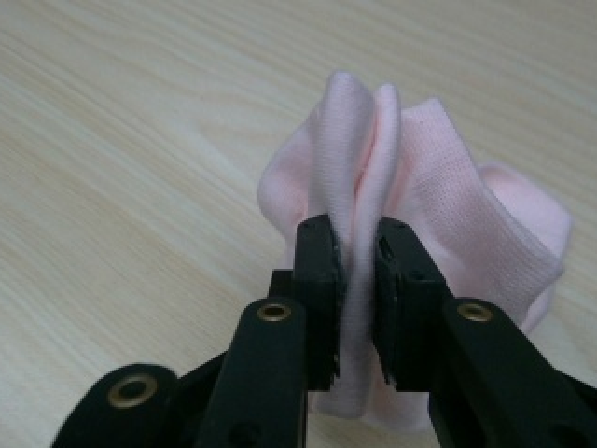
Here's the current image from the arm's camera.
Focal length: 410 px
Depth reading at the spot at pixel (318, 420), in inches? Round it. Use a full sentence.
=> From the look of it, the spot at pixel (318, 420) is 6 inches from the camera.
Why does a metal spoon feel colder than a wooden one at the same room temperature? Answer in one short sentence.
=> Metal conducts heat away from your hand faster than wood does.
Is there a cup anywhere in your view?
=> No, there isn't.
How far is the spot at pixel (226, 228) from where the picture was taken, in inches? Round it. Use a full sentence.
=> The camera sees the spot at pixel (226, 228) at a depth of 7 inches.
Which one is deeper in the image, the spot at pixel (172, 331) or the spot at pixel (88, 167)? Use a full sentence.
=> Between the spot at pixel (88, 167) and the spot at pixel (172, 331), the greater distance from the camera belongs to the spot at pixel (88, 167).
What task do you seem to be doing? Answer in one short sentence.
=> I seem to be picking up or moving a piece of pink fabric.
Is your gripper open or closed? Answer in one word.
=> Closed
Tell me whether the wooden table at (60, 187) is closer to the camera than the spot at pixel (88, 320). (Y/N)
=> N
